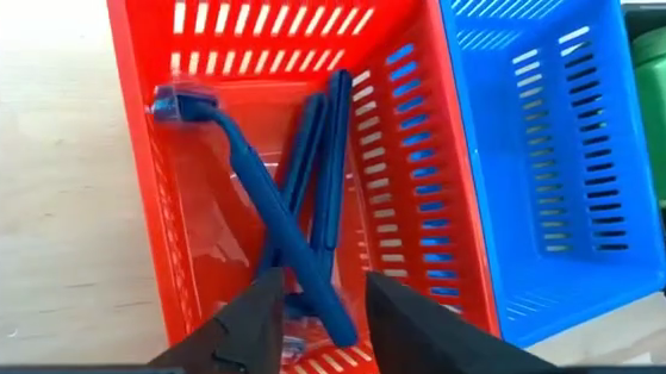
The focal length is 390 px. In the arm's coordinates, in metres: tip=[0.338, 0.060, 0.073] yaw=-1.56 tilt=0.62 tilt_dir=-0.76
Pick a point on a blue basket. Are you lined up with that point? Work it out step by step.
Blue basket: at (540, 49)
Spot straight below the gripper: (248, 273)
Error right in the image ≈ 0.155 m
Error up in the image ≈ 0.120 m
Image right, in the arm's axes = (cos(yaw), sin(yaw)) = (cos(-1.56), sin(-1.56)) = (0.011, -1.000)
Image up, in the arm's axes = (-sin(yaw), cos(yaw)) = (1.000, 0.011)
Move = error right × image right + error up × image up = 0.155 × (0.011, -1.000) + 0.120 × (1.000, 0.011) = (0.122, -0.154) m
Goal = tip + move = (0.338, 0.060) + (0.122, -0.154) = (0.460, -0.094) m
Distance to move = √(0.122² + (-0.154)²) = 0.196 m
Lined up (within 0.02 m)? 0.196 ≥ 0.02, so no
